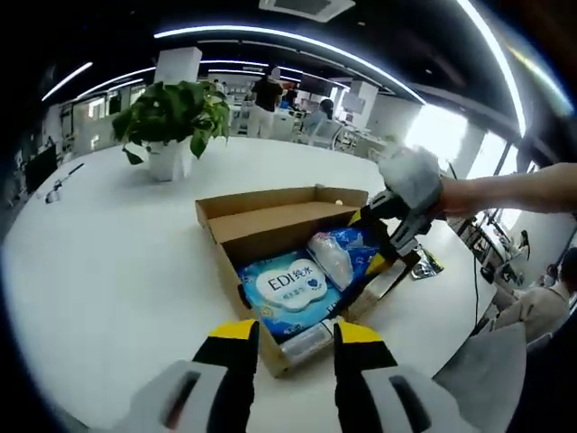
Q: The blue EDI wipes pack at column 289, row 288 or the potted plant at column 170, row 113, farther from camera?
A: potted plant
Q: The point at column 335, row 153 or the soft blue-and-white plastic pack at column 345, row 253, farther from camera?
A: point at column 335, row 153
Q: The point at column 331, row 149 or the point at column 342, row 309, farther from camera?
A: point at column 331, row 149
